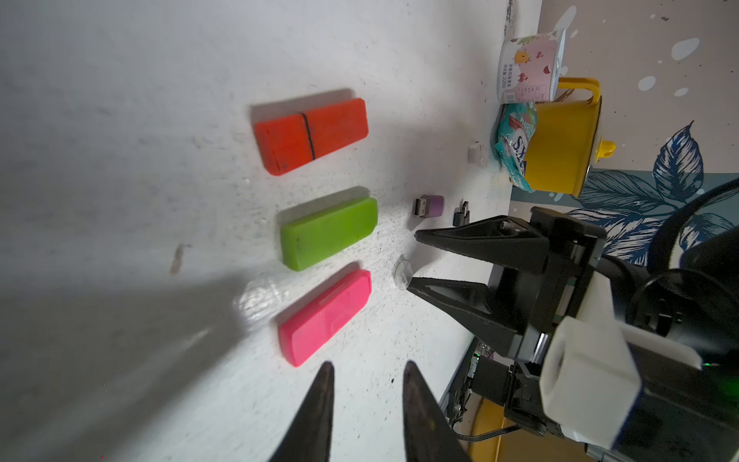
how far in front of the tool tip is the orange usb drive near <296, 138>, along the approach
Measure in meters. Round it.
0.03 meters forward.
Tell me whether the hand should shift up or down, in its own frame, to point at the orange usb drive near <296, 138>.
The gripper should go up.
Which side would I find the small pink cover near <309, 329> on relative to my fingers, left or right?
Looks like left.
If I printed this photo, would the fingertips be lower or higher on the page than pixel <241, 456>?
In the photo, the fingertips appear higher than pixel <241, 456>.
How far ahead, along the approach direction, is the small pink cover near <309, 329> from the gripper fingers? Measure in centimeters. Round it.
Around 2 centimeters to go.
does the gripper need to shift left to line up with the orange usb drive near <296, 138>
Yes
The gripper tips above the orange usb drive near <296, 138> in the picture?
No.
